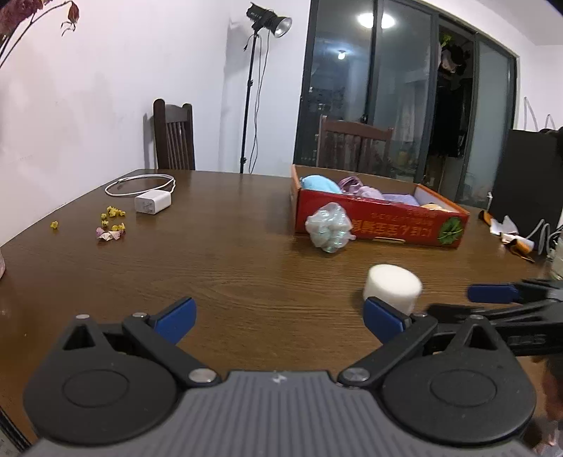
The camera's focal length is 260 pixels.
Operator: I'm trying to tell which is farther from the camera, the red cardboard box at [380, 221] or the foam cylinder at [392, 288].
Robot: The red cardboard box.
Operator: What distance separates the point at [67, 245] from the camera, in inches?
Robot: Roughly 11.5 inches.
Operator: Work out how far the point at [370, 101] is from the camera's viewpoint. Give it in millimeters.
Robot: Roughly 1869 millimeters.
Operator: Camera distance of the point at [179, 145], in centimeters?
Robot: Roughly 99.0 centimeters.
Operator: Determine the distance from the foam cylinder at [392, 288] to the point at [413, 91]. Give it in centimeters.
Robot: Roughly 233.2 centimeters.
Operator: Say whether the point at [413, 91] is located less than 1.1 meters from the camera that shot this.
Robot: No.
